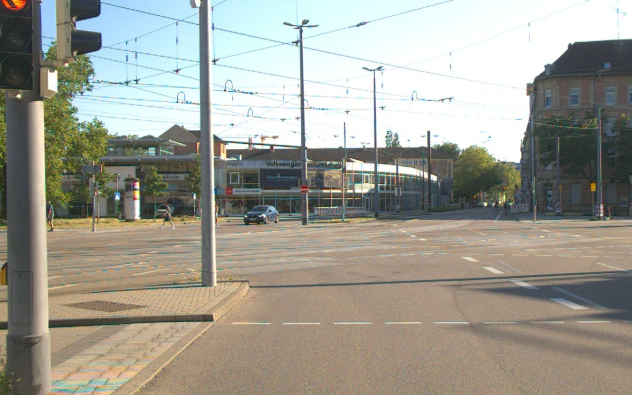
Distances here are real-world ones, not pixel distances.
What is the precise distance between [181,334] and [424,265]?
1105cm

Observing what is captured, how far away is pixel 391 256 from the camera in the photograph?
22.2m

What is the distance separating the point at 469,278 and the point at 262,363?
9820mm

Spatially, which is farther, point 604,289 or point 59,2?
point 604,289

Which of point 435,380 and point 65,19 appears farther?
point 435,380

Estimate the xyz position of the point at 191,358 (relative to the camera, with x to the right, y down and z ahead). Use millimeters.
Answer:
(-1262, 1564, 7844)

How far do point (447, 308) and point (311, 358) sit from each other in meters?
4.90

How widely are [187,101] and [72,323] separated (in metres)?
20.5

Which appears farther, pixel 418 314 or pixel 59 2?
pixel 418 314

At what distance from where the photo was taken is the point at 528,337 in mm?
9242

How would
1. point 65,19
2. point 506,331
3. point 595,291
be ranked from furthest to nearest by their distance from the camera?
1. point 595,291
2. point 506,331
3. point 65,19

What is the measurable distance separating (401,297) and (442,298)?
0.72 metres

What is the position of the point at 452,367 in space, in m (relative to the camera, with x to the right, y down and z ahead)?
(1.34, 1.59, 7.47)

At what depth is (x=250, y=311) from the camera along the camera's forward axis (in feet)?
37.5

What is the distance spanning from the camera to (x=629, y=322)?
10.5 metres

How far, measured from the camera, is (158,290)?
12966mm

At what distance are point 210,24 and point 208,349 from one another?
704 centimetres

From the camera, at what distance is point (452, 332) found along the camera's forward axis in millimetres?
9650

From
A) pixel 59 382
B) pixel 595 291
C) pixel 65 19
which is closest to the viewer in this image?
pixel 65 19

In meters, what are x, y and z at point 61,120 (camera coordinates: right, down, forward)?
(-23.22, -6.70, 71.17)

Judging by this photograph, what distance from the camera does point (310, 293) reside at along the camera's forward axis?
45.1 ft

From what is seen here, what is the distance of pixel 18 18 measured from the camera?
5.86m

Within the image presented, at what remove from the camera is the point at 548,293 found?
14.1m
